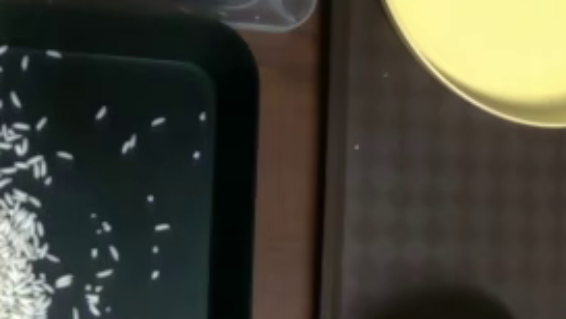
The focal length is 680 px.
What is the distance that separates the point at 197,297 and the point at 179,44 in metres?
0.112

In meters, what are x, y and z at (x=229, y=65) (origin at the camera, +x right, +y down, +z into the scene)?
(-0.024, -0.042, 0.297)

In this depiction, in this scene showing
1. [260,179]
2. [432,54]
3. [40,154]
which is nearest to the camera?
[40,154]

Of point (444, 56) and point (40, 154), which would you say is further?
point (444, 56)

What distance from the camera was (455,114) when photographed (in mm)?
341

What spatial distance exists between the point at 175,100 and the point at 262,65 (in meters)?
0.044

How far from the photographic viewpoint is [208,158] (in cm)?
30.5

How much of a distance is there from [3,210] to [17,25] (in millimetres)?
78

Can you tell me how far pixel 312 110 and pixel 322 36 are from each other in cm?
3.7

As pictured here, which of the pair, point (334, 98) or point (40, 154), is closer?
point (40, 154)

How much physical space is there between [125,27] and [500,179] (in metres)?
0.199

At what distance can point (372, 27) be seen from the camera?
0.332 meters

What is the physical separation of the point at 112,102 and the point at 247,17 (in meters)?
0.074

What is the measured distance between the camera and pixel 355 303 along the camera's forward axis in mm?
318

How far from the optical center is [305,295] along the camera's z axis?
0.312 metres

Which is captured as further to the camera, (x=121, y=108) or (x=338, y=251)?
(x=338, y=251)

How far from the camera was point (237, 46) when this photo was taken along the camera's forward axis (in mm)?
285

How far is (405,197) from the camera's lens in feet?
1.082

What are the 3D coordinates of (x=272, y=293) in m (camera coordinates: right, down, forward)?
(-0.005, 0.060, 0.308)

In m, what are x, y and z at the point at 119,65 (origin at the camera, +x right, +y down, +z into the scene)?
(-0.073, -0.042, 0.296)

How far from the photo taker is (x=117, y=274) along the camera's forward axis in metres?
0.290

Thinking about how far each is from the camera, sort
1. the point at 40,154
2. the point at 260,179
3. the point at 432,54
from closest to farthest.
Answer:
the point at 40,154 < the point at 260,179 < the point at 432,54

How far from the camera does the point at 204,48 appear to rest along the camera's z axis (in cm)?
29.6
